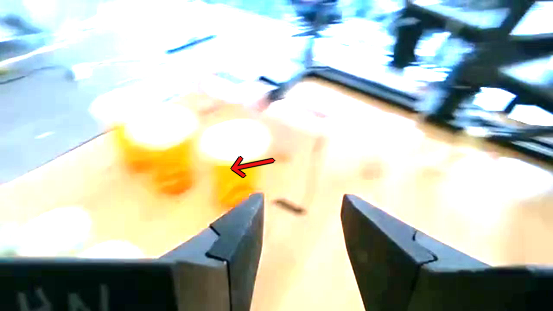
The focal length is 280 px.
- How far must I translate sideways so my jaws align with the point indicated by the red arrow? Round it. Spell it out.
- Five centimetres to the left.
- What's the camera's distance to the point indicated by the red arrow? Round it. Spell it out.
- Twenty-two centimetres.
